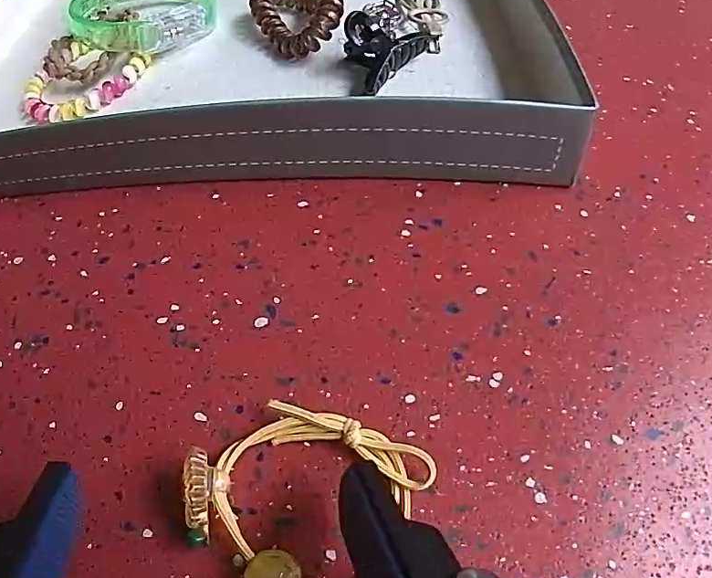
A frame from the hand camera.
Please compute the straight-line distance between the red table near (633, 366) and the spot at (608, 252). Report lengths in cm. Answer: 4 centimeters
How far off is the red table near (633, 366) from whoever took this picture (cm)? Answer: 16 centimeters
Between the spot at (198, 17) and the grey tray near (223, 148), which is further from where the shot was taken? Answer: The spot at (198, 17)
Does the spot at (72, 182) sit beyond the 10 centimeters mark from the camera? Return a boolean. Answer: True
